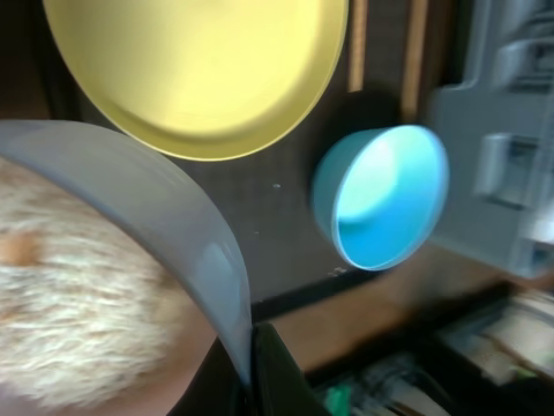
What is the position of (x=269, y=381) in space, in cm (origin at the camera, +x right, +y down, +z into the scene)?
(-0.1, 2.9, 6.4)

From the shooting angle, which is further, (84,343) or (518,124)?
(518,124)

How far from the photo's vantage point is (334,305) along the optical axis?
0.389 meters

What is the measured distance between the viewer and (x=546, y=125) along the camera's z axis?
301mm

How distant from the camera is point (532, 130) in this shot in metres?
0.310

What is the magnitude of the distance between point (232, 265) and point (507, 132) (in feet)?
1.020

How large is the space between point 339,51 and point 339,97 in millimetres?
45

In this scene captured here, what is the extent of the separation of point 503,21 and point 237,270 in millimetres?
319

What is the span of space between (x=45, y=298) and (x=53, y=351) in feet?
0.066

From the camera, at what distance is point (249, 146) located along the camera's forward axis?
26.0 cm

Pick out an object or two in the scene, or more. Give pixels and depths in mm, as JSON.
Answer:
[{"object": "bowl", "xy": [44, 277], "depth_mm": 115}]

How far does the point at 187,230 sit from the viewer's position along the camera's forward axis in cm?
8.1

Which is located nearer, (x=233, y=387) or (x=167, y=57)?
(x=233, y=387)

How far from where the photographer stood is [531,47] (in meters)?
0.297

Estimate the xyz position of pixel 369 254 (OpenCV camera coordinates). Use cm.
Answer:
(8.0, 4.1, 33.6)

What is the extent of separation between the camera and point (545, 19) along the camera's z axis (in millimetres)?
286

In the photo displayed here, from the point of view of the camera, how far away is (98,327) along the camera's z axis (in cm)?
12.4

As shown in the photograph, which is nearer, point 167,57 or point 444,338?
point 167,57
